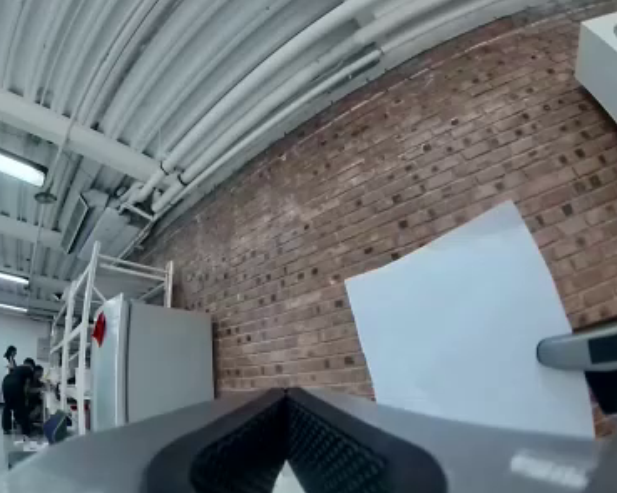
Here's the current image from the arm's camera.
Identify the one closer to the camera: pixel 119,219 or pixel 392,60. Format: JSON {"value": "pixel 392,60"}
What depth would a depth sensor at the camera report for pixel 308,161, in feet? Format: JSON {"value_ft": 5}
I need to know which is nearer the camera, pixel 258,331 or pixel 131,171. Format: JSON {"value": "pixel 258,331"}
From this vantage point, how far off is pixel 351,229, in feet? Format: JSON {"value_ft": 4}
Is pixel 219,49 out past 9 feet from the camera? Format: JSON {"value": false}
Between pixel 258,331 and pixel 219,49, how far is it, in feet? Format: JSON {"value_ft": 6}
